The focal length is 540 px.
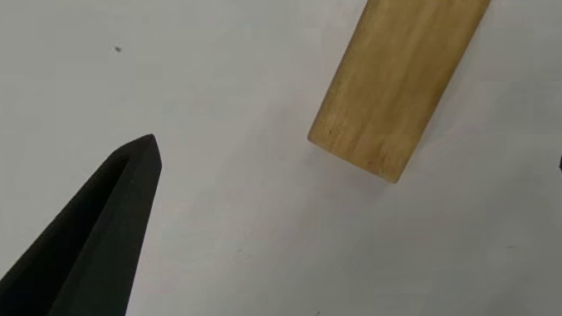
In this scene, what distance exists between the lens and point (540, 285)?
175mm

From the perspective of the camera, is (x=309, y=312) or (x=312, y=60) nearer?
(x=312, y=60)

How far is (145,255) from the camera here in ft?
0.711

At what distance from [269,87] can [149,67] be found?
0.045 meters

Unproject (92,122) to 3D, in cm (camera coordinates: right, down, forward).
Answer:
(-7.0, -1.3, 20.9)

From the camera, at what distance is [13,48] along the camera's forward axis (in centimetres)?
21.1

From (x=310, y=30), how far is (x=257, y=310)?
0.108 metres

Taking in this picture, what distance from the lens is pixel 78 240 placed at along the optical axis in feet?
0.308

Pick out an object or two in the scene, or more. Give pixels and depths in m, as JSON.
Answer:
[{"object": "arched block", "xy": [403, 60], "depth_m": 0.144}]

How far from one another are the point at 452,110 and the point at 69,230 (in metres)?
0.123

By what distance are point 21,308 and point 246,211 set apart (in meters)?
0.122

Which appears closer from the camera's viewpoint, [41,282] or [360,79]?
[41,282]

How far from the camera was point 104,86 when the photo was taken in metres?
0.204

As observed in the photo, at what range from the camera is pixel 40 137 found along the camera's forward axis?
0.713 feet

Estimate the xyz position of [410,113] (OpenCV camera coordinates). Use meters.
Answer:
(0.036, -0.012, 0.146)

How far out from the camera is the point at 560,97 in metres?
0.160

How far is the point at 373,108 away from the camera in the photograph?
5.85 inches

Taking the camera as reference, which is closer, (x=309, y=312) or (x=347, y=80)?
(x=347, y=80)
